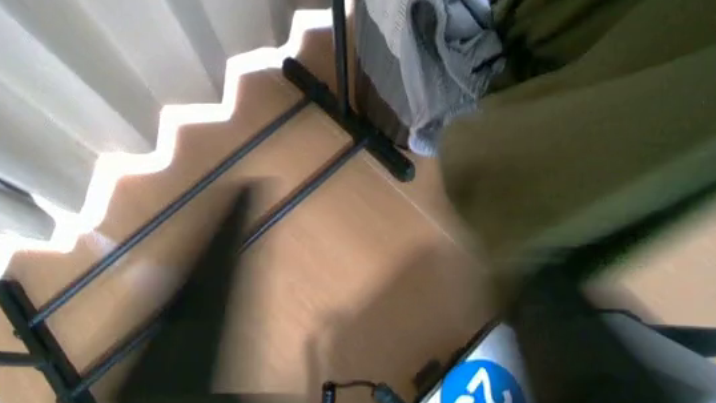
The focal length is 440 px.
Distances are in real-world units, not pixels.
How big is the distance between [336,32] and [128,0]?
322mm

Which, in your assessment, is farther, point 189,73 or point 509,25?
point 189,73

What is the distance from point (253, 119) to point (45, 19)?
0.422 m

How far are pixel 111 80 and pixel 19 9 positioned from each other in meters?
0.181

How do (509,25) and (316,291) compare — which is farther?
(316,291)

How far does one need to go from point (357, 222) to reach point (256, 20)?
456 millimetres

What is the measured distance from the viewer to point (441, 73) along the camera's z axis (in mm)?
438

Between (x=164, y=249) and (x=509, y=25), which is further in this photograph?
(x=164, y=249)

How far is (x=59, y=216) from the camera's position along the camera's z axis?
81.9 cm

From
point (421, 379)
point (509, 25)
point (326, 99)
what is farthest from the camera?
point (326, 99)

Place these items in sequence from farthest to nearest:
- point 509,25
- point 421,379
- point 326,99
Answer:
point 326,99 > point 421,379 > point 509,25

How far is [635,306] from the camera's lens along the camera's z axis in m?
0.807

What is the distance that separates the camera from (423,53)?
1.380 feet

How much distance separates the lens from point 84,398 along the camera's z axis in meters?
0.713

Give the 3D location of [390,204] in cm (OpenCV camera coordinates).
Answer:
(6.2, 0.5, 87.2)

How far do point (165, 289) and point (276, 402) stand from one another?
0.297 meters

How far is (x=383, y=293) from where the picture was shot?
812mm

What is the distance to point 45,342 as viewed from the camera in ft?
2.456

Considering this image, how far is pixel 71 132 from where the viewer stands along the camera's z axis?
0.734 meters

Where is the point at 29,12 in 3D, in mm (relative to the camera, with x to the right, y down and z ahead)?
(-443, -256, 551)

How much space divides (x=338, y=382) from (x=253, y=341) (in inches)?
6.69

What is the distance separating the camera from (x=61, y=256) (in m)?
0.817

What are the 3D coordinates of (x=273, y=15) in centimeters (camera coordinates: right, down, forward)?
(-17.6, -38.2, 88.0)
